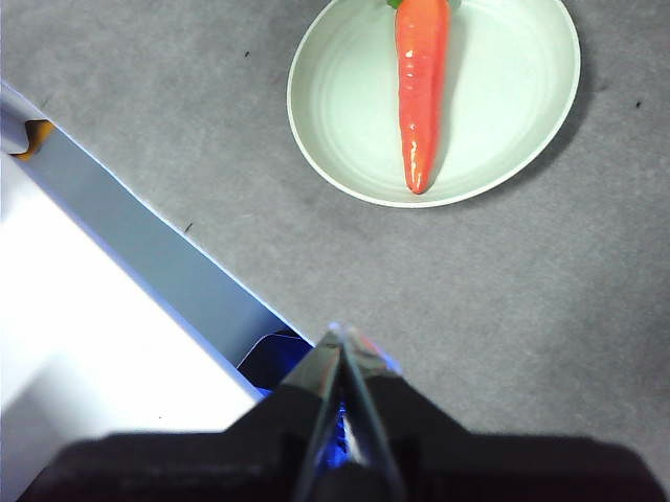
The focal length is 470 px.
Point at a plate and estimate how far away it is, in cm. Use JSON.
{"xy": [513, 58], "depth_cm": 33.1}
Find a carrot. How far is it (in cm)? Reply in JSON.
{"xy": [422, 20], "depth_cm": 31.8}
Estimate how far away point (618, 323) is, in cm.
27.4
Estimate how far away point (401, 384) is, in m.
0.097
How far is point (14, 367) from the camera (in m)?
0.389
